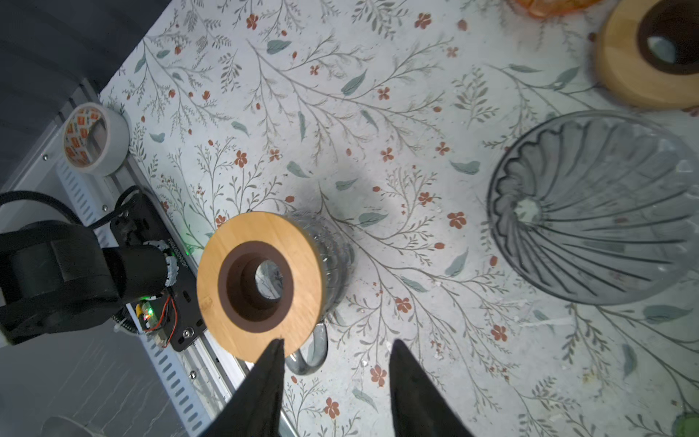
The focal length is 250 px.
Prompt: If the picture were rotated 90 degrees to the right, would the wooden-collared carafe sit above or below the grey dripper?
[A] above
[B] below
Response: [A] above

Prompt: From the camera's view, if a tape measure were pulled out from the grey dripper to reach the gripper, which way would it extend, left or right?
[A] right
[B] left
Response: [B] left

